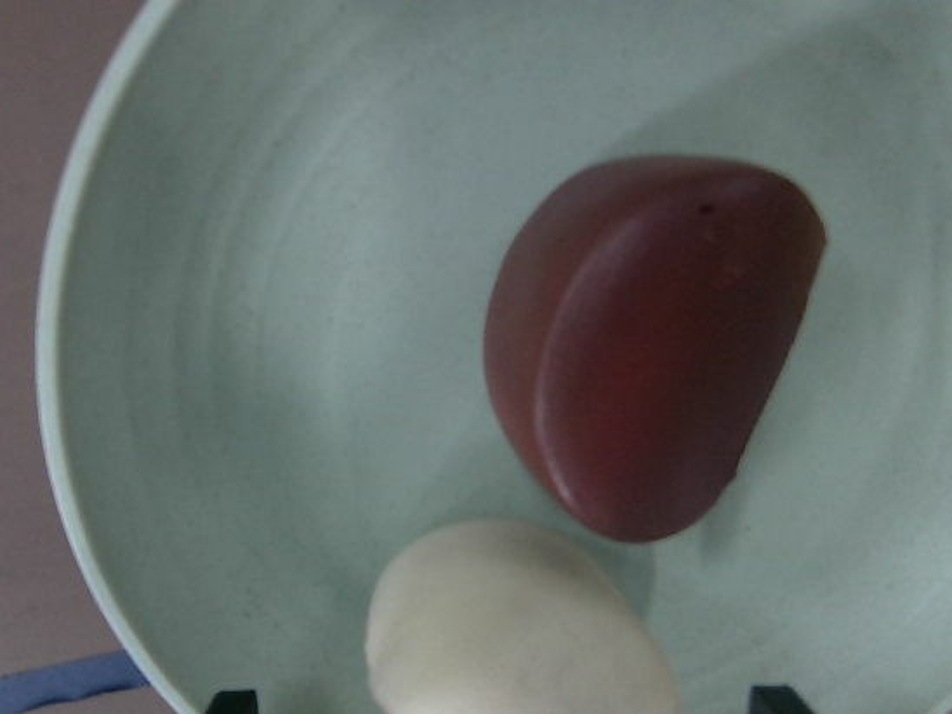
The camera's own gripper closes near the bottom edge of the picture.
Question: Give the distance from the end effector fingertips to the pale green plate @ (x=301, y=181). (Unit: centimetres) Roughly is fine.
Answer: Roughly 11 centimetres.

